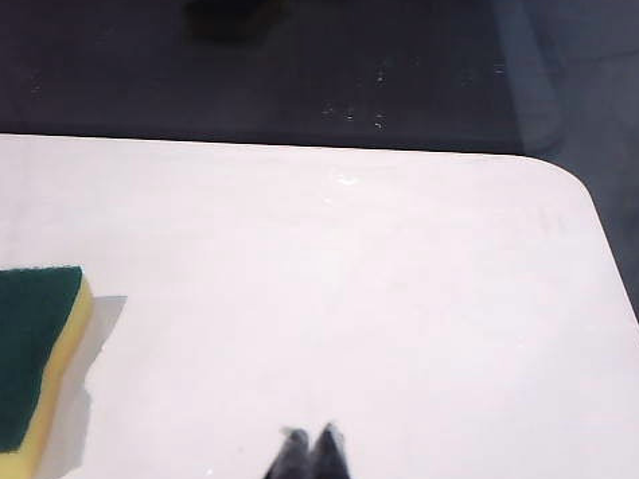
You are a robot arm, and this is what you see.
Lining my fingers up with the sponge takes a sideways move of fifteen centimetres left.
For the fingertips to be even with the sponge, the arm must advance twelve centimetres.
